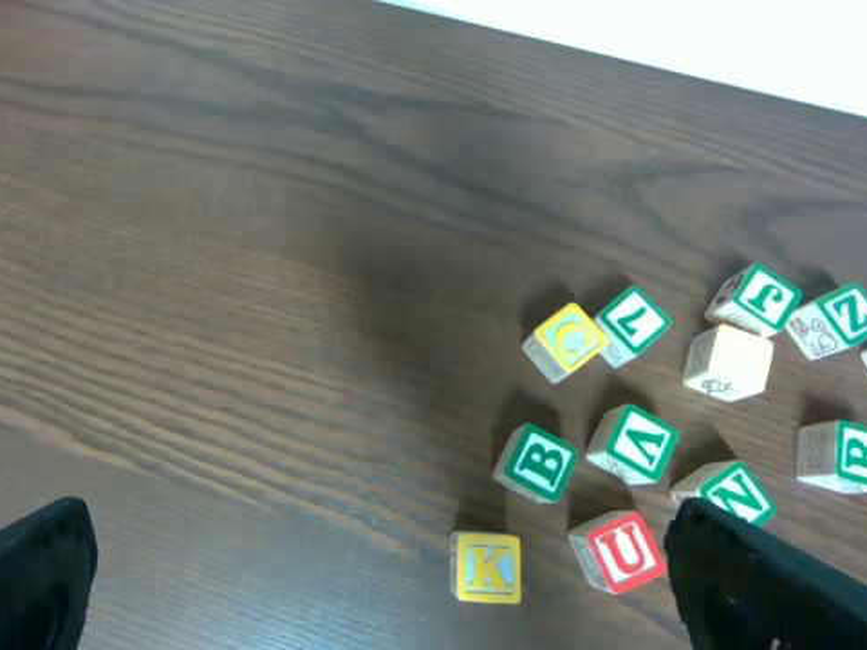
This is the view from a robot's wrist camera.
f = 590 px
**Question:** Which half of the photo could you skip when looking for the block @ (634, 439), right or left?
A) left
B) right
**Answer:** A) left

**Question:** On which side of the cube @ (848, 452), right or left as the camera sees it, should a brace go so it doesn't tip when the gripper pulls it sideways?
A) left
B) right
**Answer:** A) left

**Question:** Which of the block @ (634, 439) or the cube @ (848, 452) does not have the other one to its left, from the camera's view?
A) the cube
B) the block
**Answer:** B) the block

